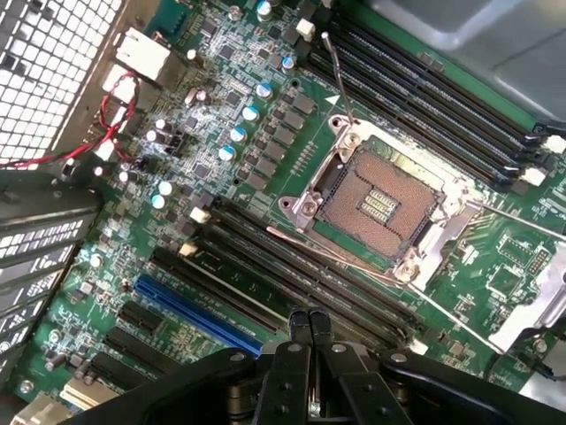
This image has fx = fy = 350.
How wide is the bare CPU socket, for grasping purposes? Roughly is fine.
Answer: 59 millimetres
